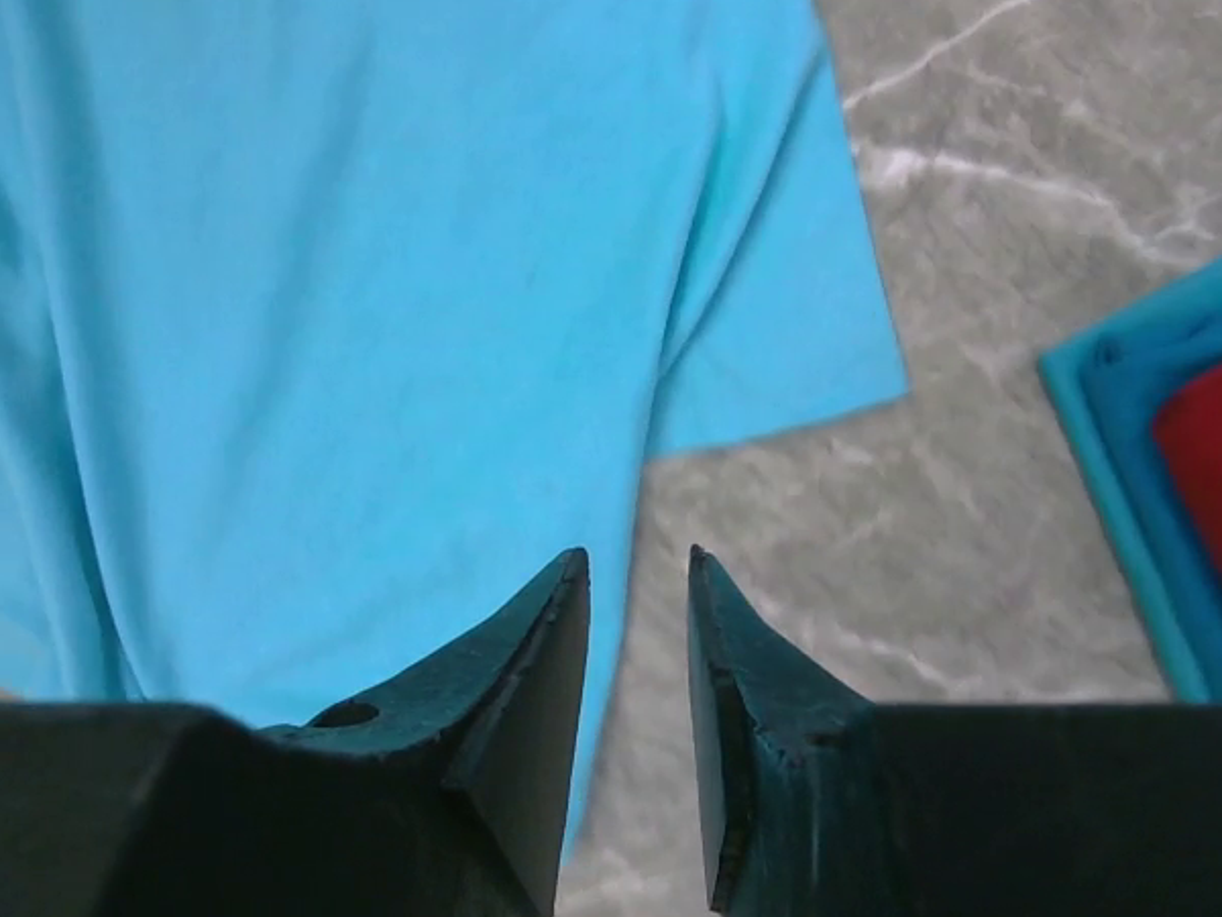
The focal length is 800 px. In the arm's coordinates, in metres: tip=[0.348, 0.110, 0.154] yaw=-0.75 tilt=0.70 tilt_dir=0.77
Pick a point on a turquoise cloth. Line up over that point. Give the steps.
Turquoise cloth: pixel (1111, 378)
Spot straight below the gripper: (634, 453)
Offset right in the picture ≈ 0.163 m
Offset up in the picture ≈ 0.029 m
Picture right, in the arm's axes = (cos(yaw), sin(yaw)) = (cos(-0.75), sin(-0.75)) = (0.732, -0.682)
Picture up, in the arm's axes = (-sin(yaw), cos(yaw)) = (0.682, 0.732)
Move = offset right × picture right + offset up × picture up = 0.163 × (0.732, -0.682) + 0.029 × (0.682, 0.732) = (0.139, -0.090) m
Target = tip + move = (0.348, 0.110) + (0.139, -0.090) = (0.487, 0.020) m
Distance to move = √(0.139² + (-0.090)²) = 0.166 m
Already lined up (within 0.02 m)? 0.166 ≥ 0.02, so no
